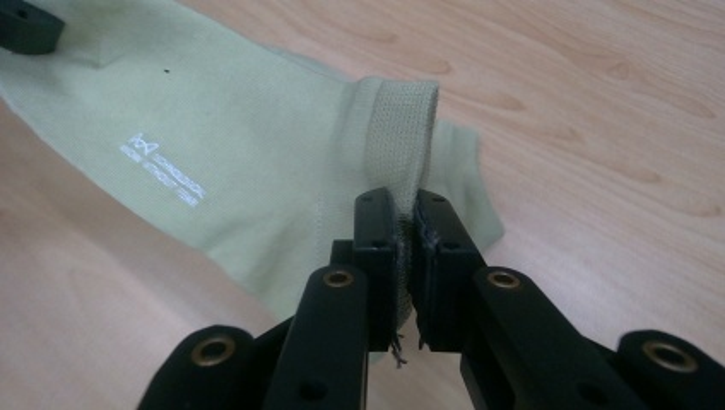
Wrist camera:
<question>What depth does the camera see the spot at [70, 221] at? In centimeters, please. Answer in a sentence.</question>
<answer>The distance from the camera to the spot at [70, 221] is 20.1 centimeters.</answer>
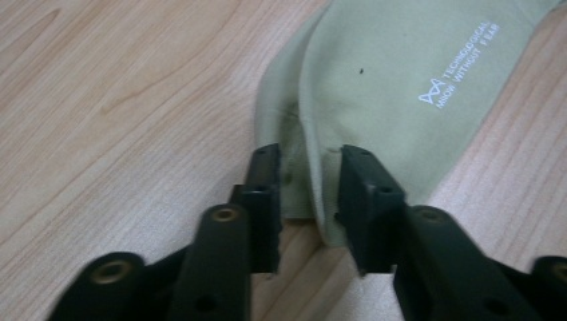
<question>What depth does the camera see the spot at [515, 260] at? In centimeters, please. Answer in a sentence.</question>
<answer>The distance from the camera to the spot at [515, 260] is 10.9 centimeters.</answer>
